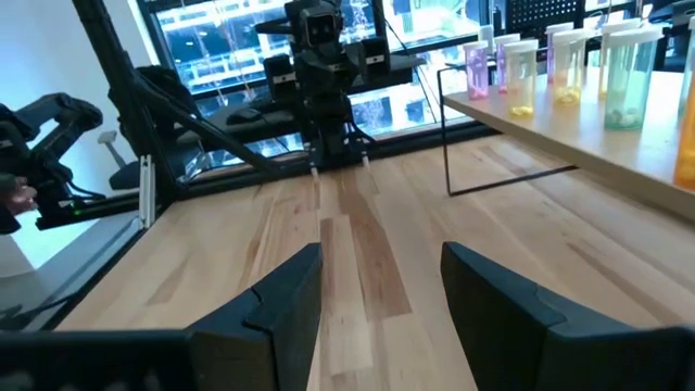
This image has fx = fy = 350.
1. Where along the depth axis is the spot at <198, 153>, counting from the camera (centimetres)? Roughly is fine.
80 cm
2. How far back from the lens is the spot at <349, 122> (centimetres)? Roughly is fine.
72 cm
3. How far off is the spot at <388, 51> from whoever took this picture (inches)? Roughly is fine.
21 in
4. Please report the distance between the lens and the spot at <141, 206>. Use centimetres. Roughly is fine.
65 cm
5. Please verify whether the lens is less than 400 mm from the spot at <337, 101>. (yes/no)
No
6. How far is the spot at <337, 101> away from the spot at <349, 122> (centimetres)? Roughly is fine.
6 cm
